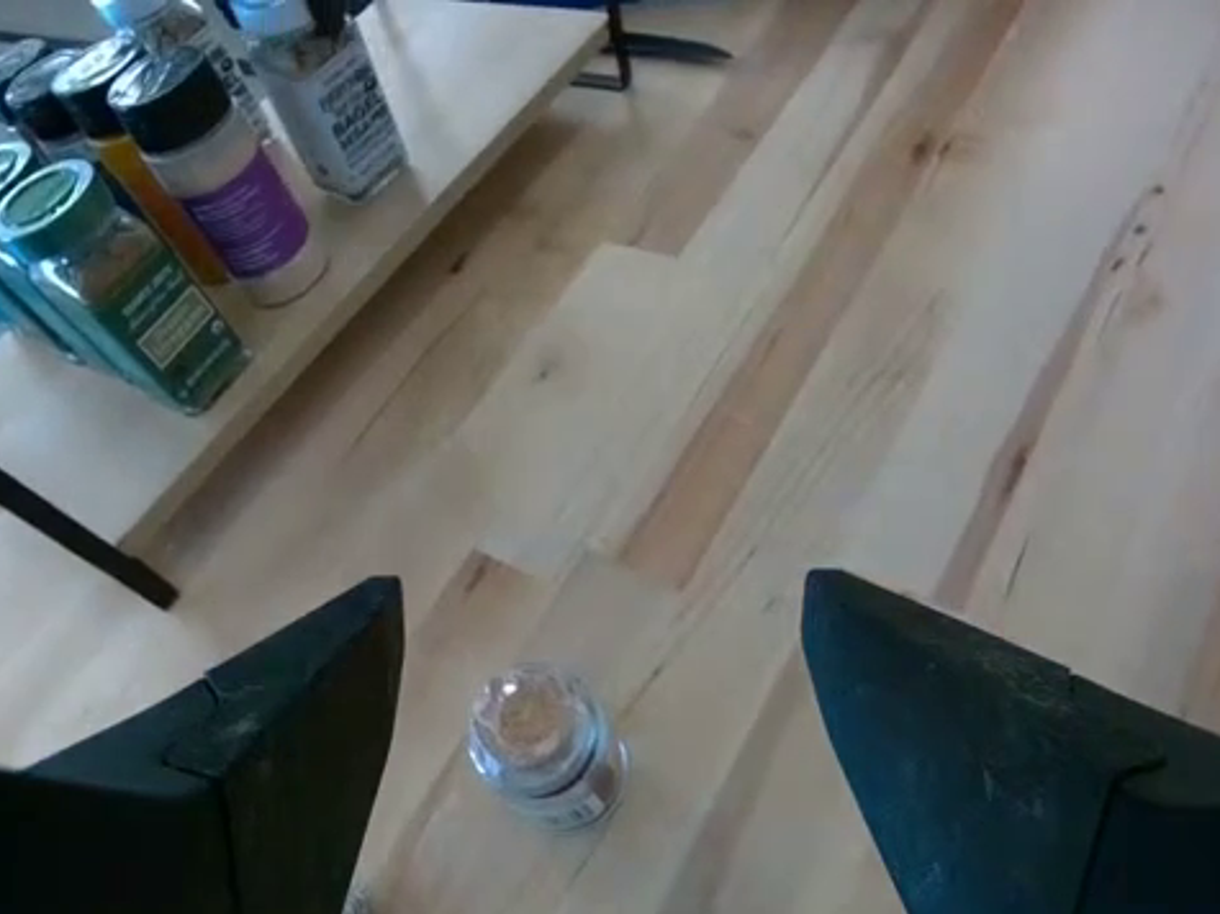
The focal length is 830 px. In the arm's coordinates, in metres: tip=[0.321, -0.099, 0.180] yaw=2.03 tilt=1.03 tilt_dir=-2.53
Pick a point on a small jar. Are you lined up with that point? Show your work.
Small jar: pixel (543, 738)
Spot straight below the gripper: (703, 898)
Gap right in the image ≈ -0.036 m
Gap up in the image ≈ 0.032 m
Image right, in the arm's axes = (cos(yaw), sin(yaw)) = (cos(2.03), sin(2.03)) = (-0.443, 0.896)
Image up, in the arm's axes = (-sin(yaw), cos(yaw)) = (-0.896, -0.443)
Move = gap right × image right + gap up × image up = -0.036 × (-0.443, 0.896) + 0.032 × (-0.896, -0.443) = (-0.013, -0.046) m
Target = tip + move = (0.321, -0.099) + (-0.013, -0.046) = (0.308, -0.145) m
Distance to move = √((-0.013)² + (-0.046)²) = 0.048 m
Lined up (within 0.02 m)? 0.048 ≥ 0.02, so no
